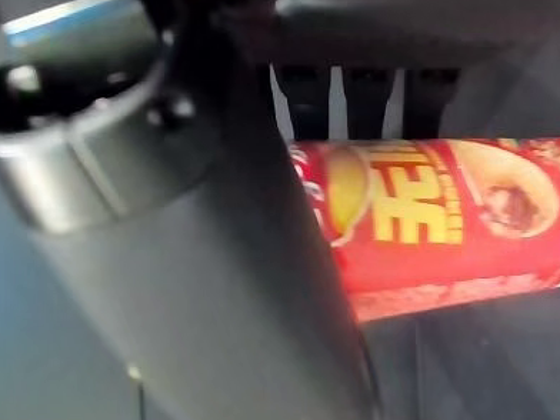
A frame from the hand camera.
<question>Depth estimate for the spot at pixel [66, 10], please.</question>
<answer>49 mm or so.</answer>
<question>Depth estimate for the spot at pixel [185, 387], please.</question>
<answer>67 mm or so.</answer>
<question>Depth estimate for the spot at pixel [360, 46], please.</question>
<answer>59 mm or so.</answer>
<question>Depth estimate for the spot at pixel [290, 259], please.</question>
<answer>63 mm or so.</answer>
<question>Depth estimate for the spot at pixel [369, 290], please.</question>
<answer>105 mm or so.</answer>
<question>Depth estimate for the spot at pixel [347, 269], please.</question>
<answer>102 mm or so.</answer>
